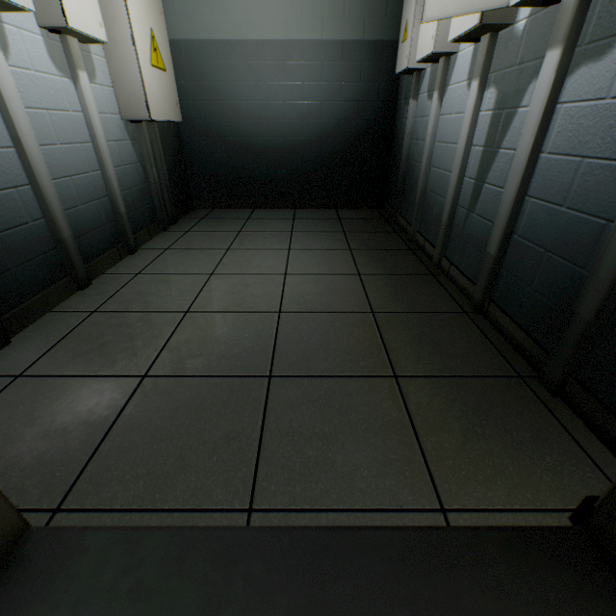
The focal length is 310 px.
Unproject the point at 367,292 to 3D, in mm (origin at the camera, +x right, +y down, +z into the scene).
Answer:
(360, -96, 1871)

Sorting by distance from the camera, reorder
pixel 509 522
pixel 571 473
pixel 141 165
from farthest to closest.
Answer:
pixel 141 165
pixel 571 473
pixel 509 522

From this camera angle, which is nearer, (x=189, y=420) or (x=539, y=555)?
(x=539, y=555)

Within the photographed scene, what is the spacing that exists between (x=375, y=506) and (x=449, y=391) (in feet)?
1.79

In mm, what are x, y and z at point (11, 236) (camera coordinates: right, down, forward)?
(-1410, -341, 1463)

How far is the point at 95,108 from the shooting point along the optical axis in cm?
198

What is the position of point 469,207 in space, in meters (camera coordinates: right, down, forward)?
(0.95, -0.59, 1.81)

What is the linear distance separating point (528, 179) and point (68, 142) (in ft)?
8.01

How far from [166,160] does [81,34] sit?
135 centimetres

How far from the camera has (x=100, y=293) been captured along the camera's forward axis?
1.85 m

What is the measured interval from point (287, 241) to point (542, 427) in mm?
2184

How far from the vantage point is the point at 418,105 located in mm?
2648

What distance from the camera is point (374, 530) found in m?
0.73

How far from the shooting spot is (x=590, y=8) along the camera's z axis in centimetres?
104

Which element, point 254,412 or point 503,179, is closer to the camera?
point 254,412

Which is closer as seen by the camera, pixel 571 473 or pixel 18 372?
pixel 571 473

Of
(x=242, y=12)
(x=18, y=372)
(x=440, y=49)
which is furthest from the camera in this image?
(x=242, y=12)

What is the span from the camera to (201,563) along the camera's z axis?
68cm

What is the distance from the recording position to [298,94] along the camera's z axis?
324cm

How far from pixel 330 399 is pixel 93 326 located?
124 centimetres

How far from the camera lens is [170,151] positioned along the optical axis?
3172 mm

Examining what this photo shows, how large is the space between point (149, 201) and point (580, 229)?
9.76 ft

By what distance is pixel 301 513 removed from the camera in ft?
2.60
